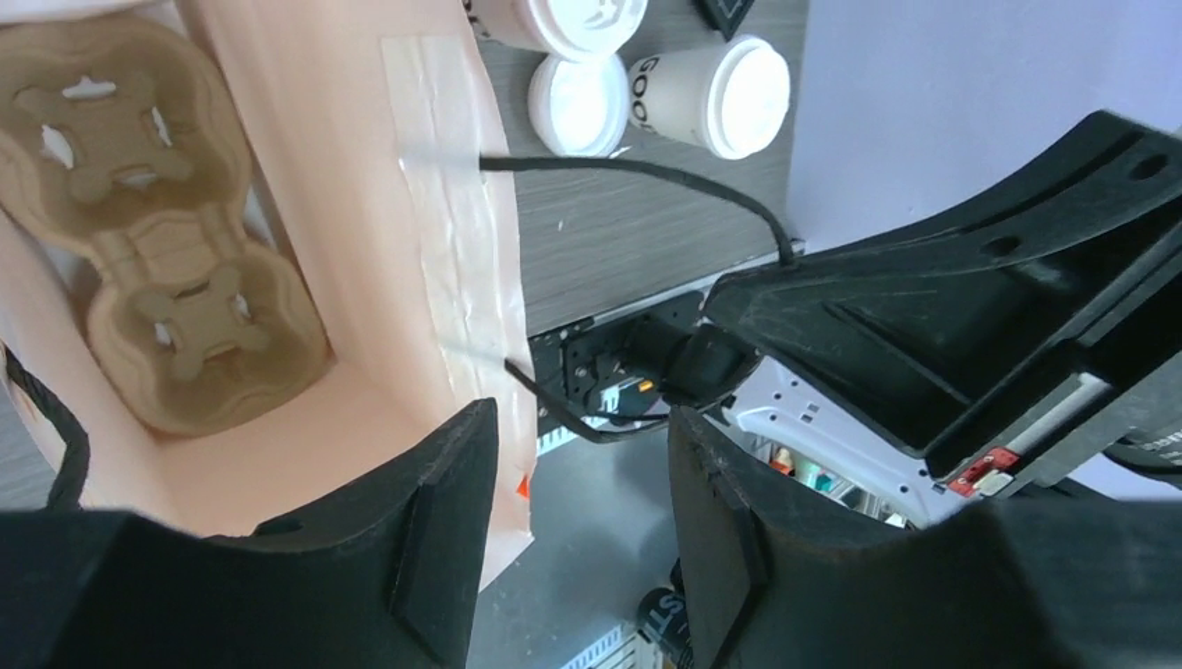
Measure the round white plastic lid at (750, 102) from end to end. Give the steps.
Actual size ≈ 8.6 cm
Edge pixels: (745, 157), (756, 39)
Size in the image = sqrt((756 - 745)^2 + (157 - 39)^2) = 119 px
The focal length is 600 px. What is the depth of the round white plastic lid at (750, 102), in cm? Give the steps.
Depth = focal length * actual size / size in the image = 600 * 8.6 / 119 = 43.4 cm
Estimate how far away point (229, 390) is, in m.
0.345
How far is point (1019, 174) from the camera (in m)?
0.172
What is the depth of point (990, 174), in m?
0.619
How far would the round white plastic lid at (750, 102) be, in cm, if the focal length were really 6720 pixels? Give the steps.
Depth = focal length * actual size / size in the image = 6720 * 8.6 / 119 = 485.6 cm
